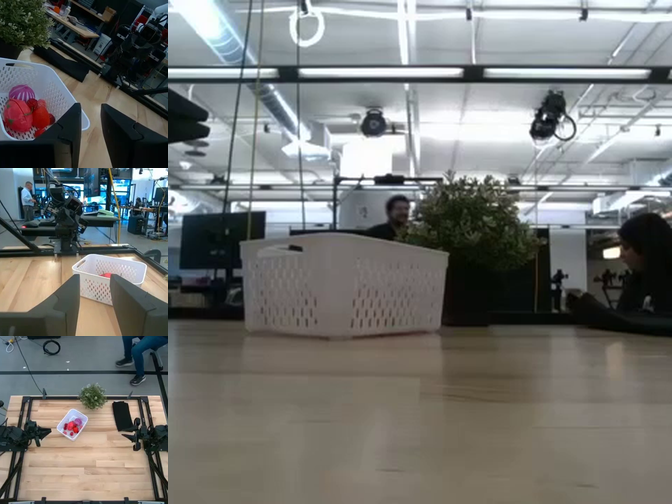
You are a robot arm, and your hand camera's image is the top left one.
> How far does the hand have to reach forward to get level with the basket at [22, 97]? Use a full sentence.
Along where the gripper points, the separation between its tips and the basket at [22, 97] is 180 millimeters.
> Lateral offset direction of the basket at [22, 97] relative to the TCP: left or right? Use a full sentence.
With respect to the fingers, the basket at [22, 97] is located on the left.
